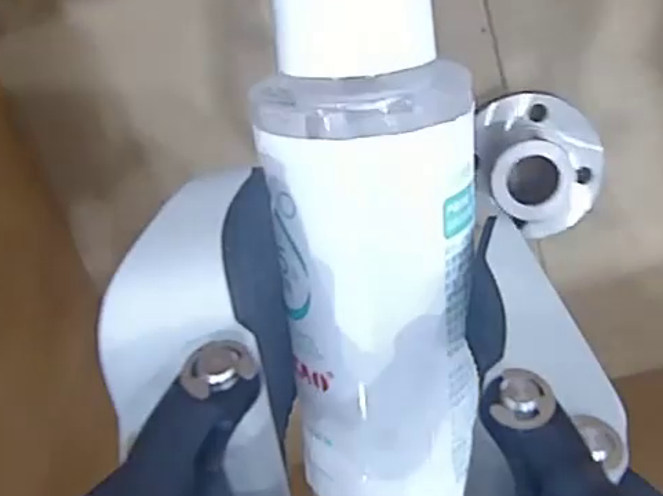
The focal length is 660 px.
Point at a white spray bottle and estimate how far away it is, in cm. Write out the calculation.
Location: (361, 121)
Opposite edges: (256, 143), (471, 137)
Size in pixels = sqrt((471 - 256)^2 + (143 - 137)^2) = 215 px
Actual size ≈ 3.5 cm
Distance from the camera = focal length * actual size / size in pixels = 660 * 3.5 / 215 = 10.7 cm
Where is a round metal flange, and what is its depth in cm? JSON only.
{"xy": [539, 152], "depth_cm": 22.7}
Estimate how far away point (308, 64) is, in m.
0.104
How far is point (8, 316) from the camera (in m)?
0.203
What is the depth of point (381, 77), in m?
0.103
